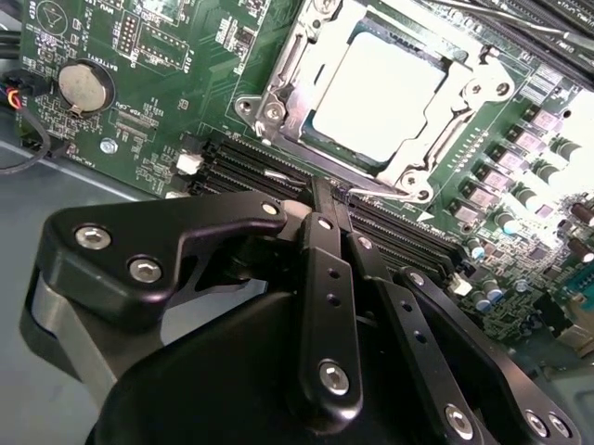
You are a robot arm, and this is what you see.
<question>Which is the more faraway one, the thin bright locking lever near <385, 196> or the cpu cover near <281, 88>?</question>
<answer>The thin bright locking lever.</answer>
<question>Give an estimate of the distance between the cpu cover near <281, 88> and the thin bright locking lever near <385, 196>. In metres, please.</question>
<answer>0.071 metres.</answer>
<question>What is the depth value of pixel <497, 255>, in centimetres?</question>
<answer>19.5 centimetres.</answer>
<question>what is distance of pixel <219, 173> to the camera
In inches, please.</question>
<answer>7.0 inches.</answer>
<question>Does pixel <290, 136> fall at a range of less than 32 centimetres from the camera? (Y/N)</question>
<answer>Y.</answer>
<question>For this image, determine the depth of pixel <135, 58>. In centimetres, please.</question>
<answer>15.5 centimetres.</answer>
